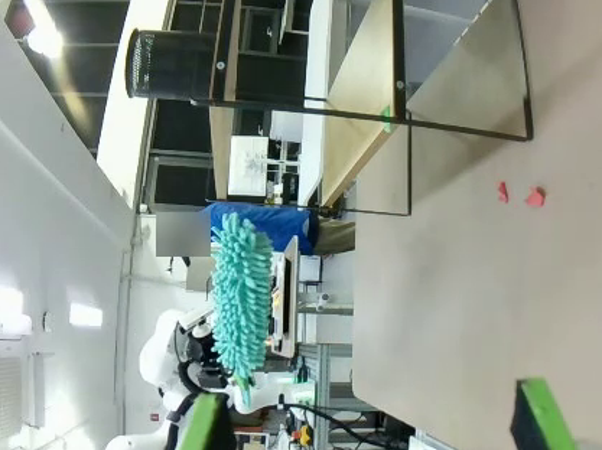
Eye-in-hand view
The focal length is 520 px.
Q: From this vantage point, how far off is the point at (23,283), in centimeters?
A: about 298.0 centimeters
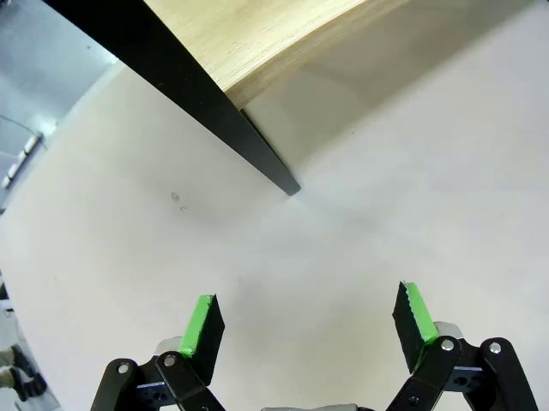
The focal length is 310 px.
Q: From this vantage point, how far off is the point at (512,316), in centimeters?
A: about 19.6 centimeters
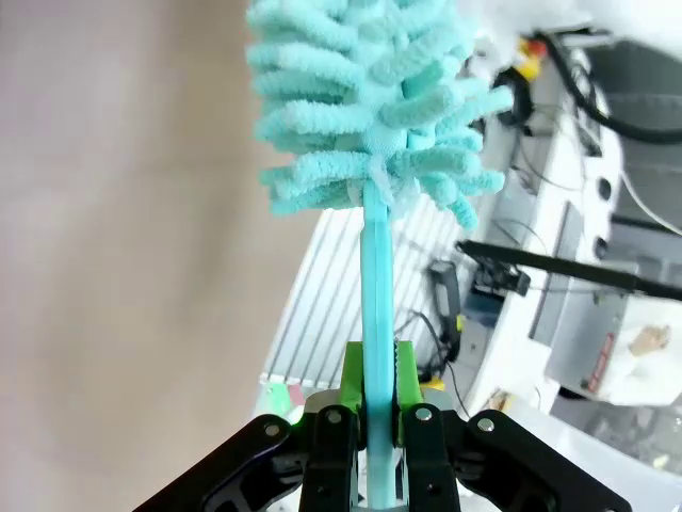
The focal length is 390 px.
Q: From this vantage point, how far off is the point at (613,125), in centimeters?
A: about 39.2 centimeters
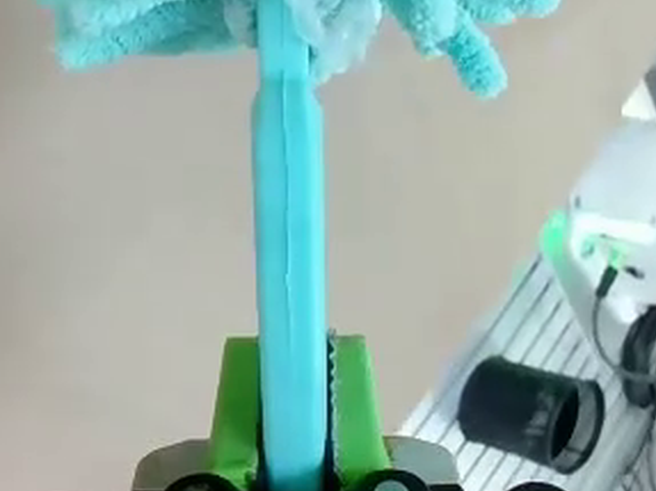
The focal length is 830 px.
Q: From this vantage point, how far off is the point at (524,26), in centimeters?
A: about 48.6 centimeters
